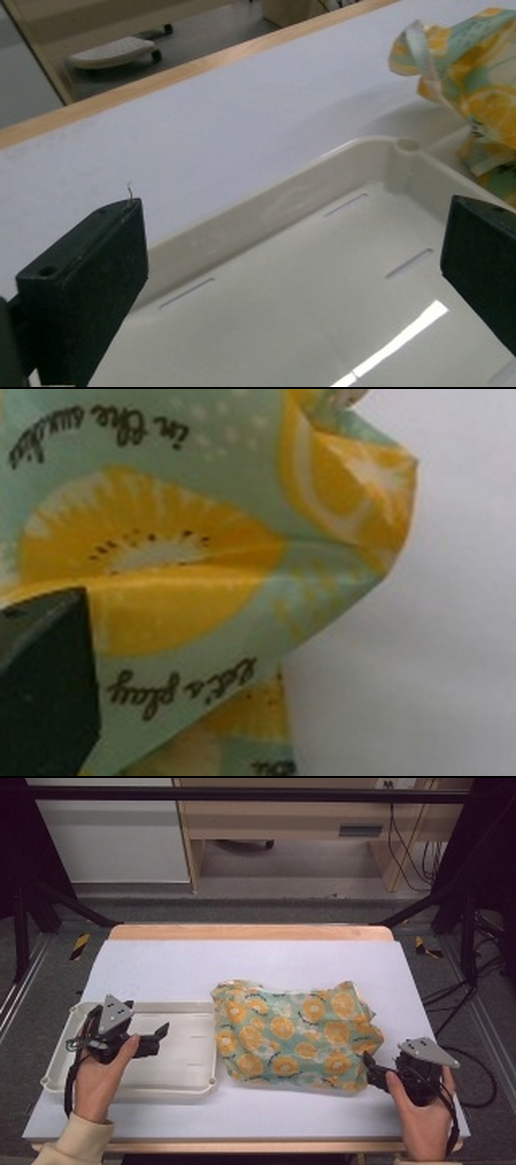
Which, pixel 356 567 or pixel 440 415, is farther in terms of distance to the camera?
pixel 440 415

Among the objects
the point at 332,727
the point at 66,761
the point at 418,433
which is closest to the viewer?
the point at 66,761

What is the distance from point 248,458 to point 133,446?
1.6cm

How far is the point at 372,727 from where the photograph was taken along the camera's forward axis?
0.559 feet

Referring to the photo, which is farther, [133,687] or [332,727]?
[332,727]

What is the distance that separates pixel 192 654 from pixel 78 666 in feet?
0.05

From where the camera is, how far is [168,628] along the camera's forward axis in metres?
0.10

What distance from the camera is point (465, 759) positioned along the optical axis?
16.5cm

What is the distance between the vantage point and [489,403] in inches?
9.82

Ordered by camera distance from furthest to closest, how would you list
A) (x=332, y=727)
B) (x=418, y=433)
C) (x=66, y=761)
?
(x=418, y=433) → (x=332, y=727) → (x=66, y=761)

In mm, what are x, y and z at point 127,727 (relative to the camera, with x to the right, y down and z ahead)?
(-19, 21, 101)

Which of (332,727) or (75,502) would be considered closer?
(75,502)

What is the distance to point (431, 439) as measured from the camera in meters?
0.24

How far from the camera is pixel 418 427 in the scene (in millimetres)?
241

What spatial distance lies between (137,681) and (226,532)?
0.082ft

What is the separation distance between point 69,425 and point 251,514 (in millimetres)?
29

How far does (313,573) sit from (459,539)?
0.406ft

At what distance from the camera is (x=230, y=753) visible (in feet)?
0.51

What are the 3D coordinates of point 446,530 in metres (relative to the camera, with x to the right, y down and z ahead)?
(0.060, -0.017, 0.210)

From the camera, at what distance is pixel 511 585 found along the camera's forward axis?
197 mm

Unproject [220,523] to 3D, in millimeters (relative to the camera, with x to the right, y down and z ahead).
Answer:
(-5, -8, 97)

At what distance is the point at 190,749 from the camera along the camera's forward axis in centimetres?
15.4

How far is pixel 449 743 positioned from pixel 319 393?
0.10 m
